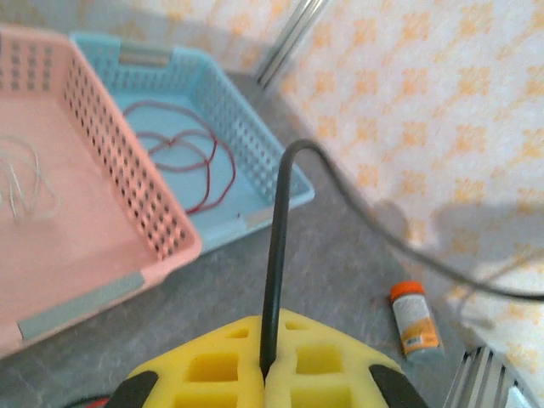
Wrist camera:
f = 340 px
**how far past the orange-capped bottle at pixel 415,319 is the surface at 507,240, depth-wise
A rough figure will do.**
From the viewpoint, the surface at 507,240 is farther than the orange-capped bottle at pixel 415,319 by approximately 9 cm.

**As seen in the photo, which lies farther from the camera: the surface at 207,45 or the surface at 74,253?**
Of the two, the surface at 207,45 and the surface at 74,253, the farther is the surface at 207,45.

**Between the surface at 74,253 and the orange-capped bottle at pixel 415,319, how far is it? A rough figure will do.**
The surface at 74,253 lies at a distance from the orange-capped bottle at pixel 415,319 of about 44 cm.

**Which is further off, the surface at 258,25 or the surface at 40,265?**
Out of the surface at 258,25 and the surface at 40,265, the one further from the camera is the surface at 258,25.

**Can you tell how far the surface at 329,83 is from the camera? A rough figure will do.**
Along the camera's viewing axis, the surface at 329,83 is 72 cm out.

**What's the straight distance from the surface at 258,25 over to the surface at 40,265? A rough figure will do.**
The vector from the surface at 258,25 to the surface at 40,265 has a length of 59 cm.

